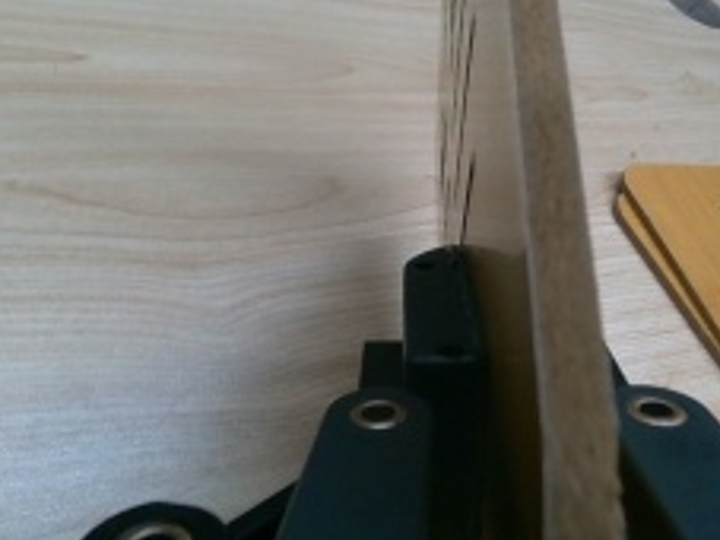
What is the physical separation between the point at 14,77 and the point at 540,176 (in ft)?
0.679

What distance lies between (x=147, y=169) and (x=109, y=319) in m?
0.054

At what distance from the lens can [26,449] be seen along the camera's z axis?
15.7 centimetres

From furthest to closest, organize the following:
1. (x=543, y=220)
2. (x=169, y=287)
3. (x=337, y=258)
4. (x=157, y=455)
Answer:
1. (x=337, y=258)
2. (x=169, y=287)
3. (x=157, y=455)
4. (x=543, y=220)

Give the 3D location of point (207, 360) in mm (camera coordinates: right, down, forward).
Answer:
(-39, 23, 182)

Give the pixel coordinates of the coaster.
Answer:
[528,204]

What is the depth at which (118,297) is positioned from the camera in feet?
0.609

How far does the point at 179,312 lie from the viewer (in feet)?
0.618

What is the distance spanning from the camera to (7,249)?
7.27 inches

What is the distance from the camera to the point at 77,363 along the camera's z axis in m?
0.172

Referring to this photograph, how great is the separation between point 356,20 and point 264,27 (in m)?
0.045

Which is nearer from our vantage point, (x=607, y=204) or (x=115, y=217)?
(x=115, y=217)

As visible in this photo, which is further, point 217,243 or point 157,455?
point 217,243

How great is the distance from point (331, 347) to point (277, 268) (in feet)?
0.098

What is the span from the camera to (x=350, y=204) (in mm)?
231

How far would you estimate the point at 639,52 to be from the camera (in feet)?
1.201

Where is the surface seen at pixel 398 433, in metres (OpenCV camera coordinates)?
(0.004, 0.017, 0.071)

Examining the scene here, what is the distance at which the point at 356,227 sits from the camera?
0.226 m
